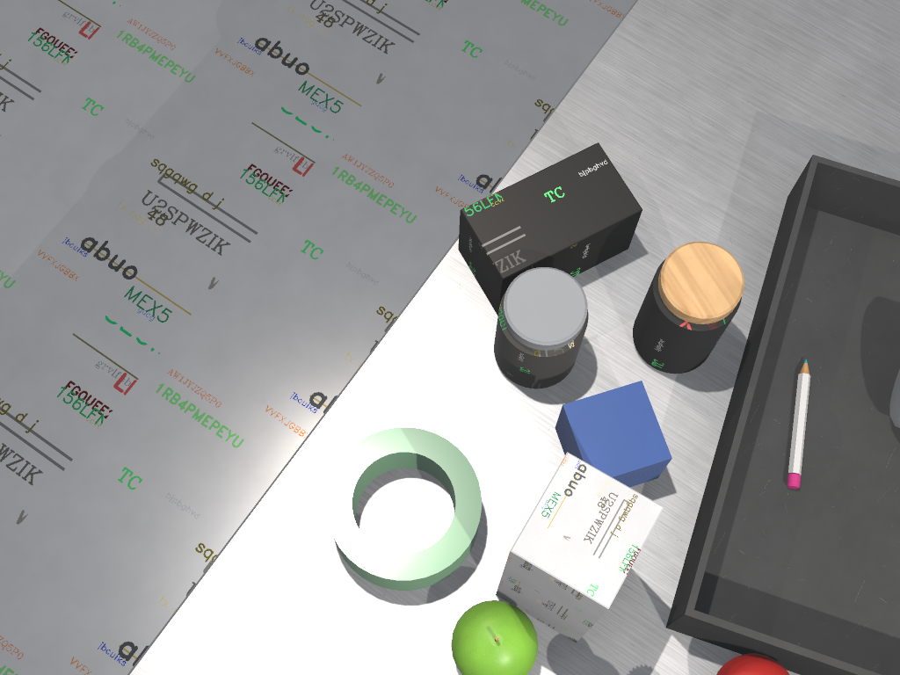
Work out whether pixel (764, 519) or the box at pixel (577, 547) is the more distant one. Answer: Pixel (764, 519)
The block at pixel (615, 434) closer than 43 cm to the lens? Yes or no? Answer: No
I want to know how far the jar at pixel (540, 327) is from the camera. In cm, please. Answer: ~91 cm
